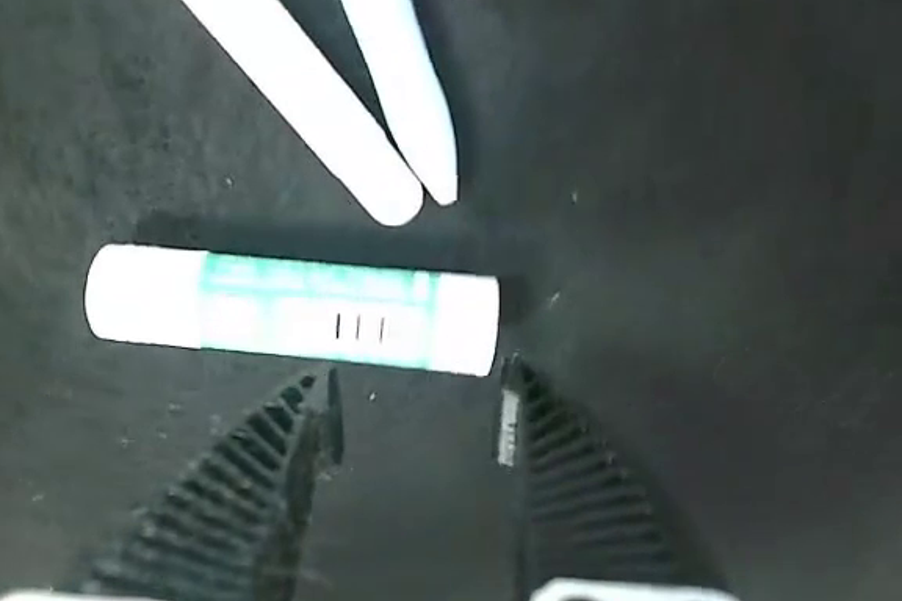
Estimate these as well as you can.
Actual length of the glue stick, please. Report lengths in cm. 8.6
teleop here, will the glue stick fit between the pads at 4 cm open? yes
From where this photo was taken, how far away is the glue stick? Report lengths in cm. 14.5
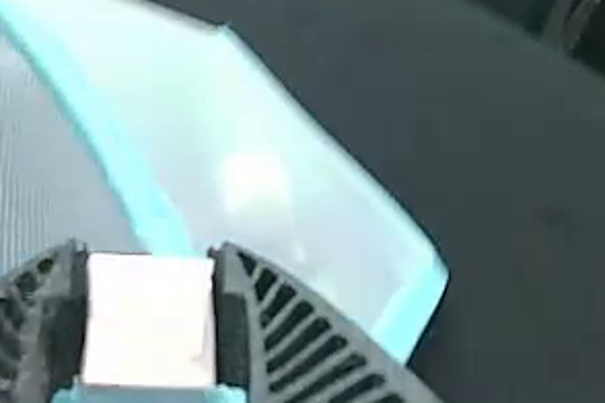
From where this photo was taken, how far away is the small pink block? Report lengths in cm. 12.4
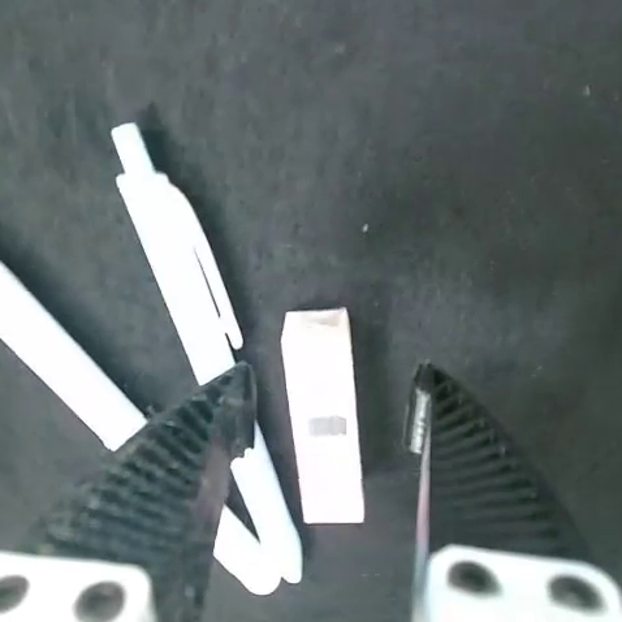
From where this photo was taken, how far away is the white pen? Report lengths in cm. 14.2
